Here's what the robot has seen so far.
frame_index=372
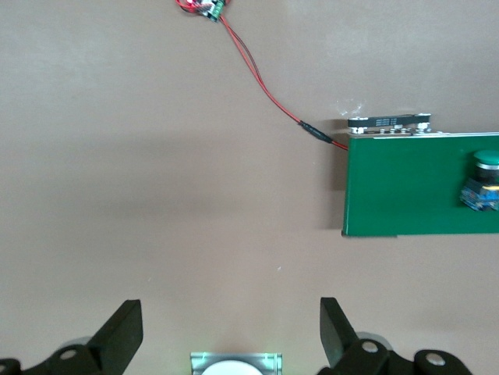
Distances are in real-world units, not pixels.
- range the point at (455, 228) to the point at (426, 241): 97 mm
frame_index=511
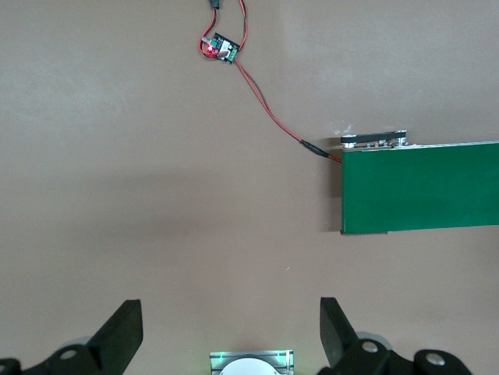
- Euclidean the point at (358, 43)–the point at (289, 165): 247 mm
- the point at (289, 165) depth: 586 mm
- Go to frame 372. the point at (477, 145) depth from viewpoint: 405 mm
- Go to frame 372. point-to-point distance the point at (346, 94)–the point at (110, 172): 403 mm
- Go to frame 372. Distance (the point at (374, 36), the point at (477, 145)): 208 mm
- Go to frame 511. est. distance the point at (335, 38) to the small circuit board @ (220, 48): 202 mm
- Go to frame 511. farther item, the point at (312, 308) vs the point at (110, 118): the point at (312, 308)
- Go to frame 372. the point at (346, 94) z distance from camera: 456 mm
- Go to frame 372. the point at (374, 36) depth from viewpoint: 429 mm
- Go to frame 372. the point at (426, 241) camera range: 533 mm
